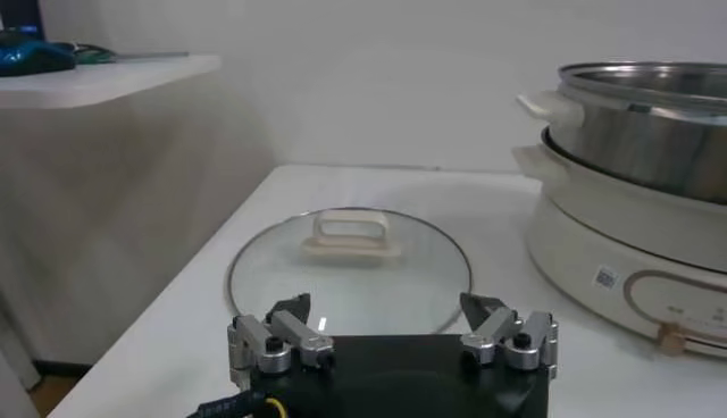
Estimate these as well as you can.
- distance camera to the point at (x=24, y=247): 0.936 m
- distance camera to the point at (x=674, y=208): 0.287 m
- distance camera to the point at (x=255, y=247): 0.487 m
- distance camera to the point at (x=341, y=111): 0.703 m
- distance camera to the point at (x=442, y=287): 0.416 m
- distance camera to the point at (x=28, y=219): 0.893 m
